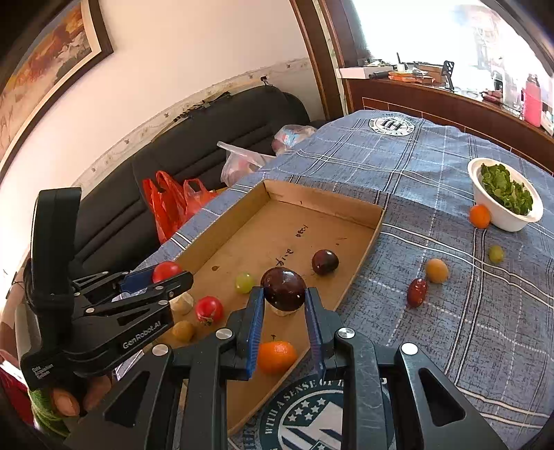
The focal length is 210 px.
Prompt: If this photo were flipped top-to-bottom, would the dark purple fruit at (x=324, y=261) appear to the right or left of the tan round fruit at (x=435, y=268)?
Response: Left

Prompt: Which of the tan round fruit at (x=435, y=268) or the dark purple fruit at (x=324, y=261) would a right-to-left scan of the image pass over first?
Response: The tan round fruit

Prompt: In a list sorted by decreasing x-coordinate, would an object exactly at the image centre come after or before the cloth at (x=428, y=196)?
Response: After

